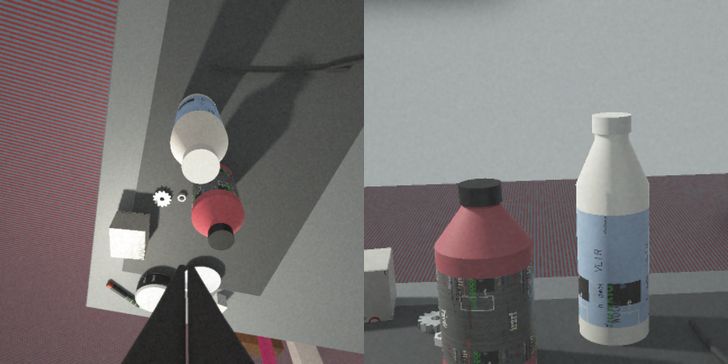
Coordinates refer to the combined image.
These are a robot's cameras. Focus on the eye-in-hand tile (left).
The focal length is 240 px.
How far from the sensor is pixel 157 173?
39.3cm

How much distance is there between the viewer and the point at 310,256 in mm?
469

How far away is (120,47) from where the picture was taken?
12.27 inches

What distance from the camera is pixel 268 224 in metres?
0.43

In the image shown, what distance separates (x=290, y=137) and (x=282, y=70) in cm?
9.6

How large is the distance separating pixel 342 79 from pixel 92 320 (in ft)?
7.96

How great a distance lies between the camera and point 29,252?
1744mm

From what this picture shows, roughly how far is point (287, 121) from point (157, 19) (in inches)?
8.60

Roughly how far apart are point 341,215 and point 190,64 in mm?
361

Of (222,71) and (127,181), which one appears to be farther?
(127,181)

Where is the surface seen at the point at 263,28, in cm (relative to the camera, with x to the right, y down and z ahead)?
(10.0, -18.8, 29.2)

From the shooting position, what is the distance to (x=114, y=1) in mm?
1027

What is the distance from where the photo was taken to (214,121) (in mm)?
222

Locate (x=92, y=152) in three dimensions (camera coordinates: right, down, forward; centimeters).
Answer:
(-48.9, -16.2, 136.0)

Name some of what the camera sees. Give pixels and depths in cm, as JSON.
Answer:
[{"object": "gear", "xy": [164, 195], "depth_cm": 40.4}, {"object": "bowl", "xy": [207, 277], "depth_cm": 50.0}, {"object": "block", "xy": [221, 301], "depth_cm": 51.6}, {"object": "nut", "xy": [181, 195], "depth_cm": 40.3}, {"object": "box", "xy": [129, 235], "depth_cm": 39.5}, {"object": "can", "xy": [151, 290], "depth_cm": 47.7}]

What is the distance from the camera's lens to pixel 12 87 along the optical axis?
121.4cm

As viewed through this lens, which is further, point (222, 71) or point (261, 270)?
point (261, 270)
